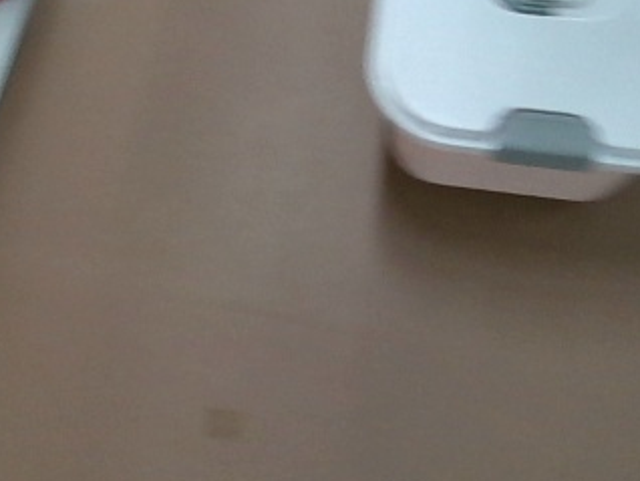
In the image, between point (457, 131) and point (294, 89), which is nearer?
point (457, 131)

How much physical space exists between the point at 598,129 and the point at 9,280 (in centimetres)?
48.4

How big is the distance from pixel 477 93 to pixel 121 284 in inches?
13.01

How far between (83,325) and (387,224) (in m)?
0.273

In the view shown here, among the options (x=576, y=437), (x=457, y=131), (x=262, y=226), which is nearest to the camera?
(x=457, y=131)

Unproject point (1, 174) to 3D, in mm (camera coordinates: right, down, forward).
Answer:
(-297, -62, 693)

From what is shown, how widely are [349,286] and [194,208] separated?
15.1 cm

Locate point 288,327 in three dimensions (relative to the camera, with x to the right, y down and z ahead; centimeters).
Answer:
(-2.7, 7.1, 64.9)

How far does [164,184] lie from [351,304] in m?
0.196

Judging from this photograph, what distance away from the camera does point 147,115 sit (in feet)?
2.323

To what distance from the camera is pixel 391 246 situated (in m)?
0.669

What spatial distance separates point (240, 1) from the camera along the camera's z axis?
74.2 centimetres

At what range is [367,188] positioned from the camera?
685mm

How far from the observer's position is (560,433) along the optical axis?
62.5 cm

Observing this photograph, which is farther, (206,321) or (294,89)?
(294,89)

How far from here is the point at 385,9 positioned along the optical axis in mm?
561

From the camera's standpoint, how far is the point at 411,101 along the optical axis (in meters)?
0.543

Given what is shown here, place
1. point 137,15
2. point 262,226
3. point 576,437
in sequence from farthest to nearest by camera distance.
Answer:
point 137,15 → point 262,226 → point 576,437

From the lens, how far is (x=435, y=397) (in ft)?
2.077

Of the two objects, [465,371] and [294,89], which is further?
[294,89]

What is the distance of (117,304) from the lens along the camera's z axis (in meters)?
0.656

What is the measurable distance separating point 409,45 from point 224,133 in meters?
0.214

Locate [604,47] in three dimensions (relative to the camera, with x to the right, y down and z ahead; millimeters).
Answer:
(190, -131, 552)
